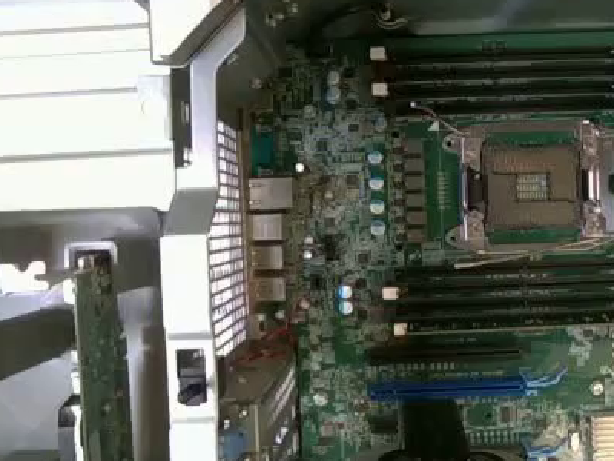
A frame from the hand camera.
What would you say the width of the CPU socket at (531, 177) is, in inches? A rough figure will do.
3 inches
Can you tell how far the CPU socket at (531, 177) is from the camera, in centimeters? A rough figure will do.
35 centimeters
